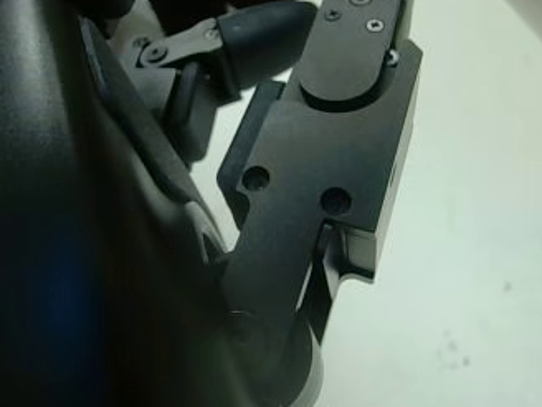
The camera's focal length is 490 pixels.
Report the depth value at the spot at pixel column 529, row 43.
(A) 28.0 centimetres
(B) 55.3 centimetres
(A)
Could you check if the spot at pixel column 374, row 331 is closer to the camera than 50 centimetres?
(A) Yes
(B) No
(A)
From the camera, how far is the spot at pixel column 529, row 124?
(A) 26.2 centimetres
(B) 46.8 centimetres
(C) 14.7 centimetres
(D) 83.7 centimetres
(A)
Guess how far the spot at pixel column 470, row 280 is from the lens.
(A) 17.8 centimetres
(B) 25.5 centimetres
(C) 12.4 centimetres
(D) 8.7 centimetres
(B)
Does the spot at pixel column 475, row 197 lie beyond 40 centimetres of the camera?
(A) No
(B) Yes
(A)
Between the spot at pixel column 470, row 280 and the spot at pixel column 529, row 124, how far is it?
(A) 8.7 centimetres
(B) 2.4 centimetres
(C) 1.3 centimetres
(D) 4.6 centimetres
(A)
